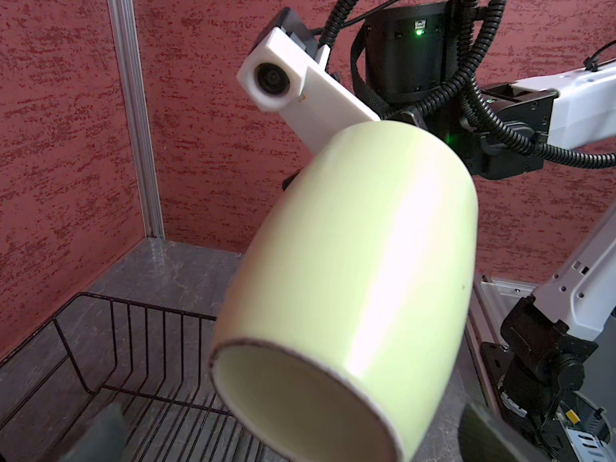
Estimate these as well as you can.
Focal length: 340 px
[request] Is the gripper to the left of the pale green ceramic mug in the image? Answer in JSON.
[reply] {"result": true}
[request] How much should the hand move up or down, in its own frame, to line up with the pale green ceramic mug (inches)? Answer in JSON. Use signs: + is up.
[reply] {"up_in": 1.3}
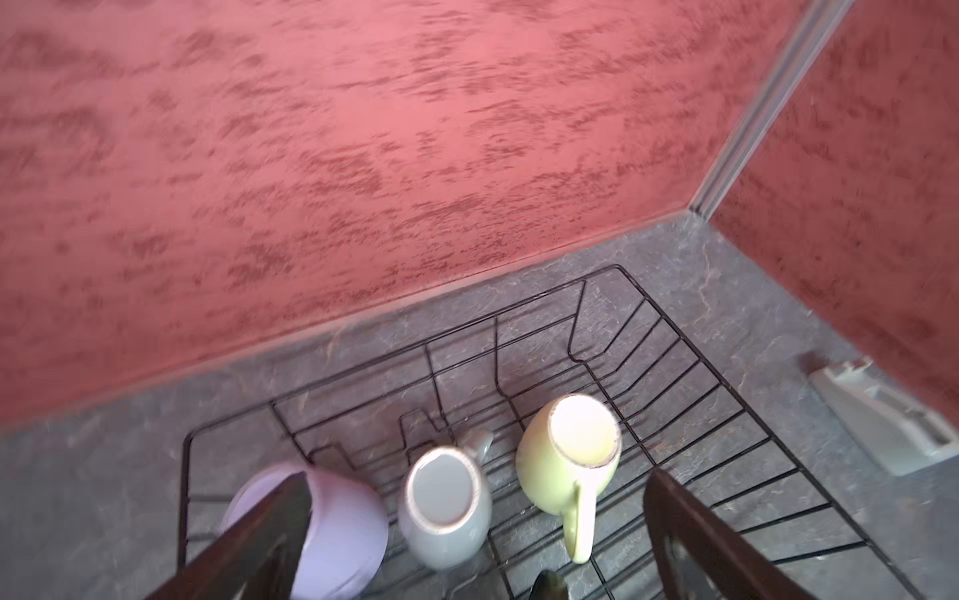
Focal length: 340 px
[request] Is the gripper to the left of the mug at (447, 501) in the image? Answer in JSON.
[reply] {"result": false}
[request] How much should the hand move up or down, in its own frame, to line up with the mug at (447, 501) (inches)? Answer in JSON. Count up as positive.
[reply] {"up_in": -5.4}
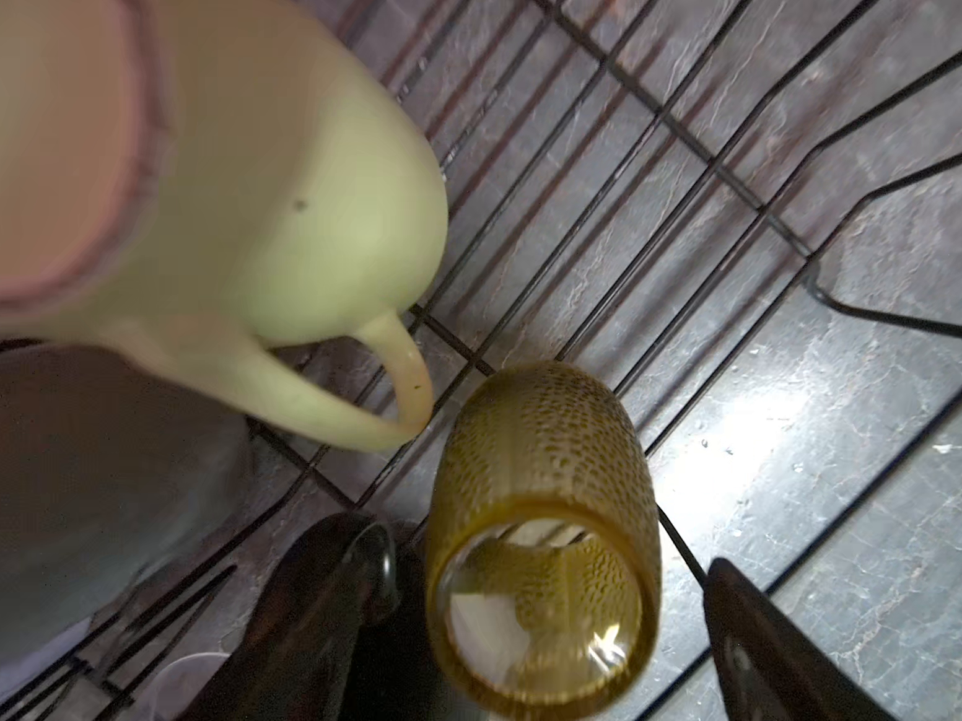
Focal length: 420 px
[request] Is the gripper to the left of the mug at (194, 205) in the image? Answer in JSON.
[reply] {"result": false}
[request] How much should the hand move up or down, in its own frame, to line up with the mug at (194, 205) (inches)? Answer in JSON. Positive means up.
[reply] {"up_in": 3.1}
